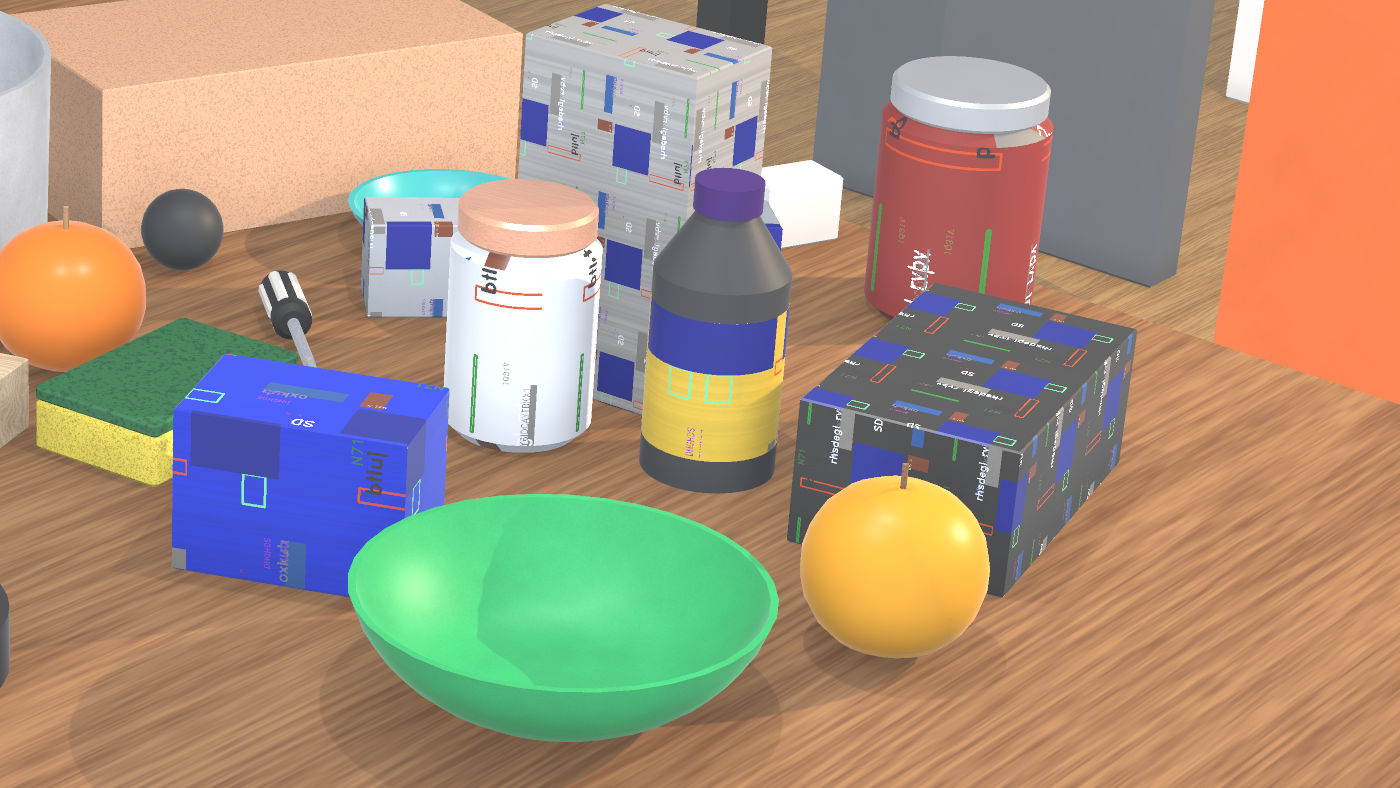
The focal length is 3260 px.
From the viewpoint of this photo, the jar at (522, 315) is 4.6 ft away.
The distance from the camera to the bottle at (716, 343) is 4.5 ft.
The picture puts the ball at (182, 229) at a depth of 5.2 ft.
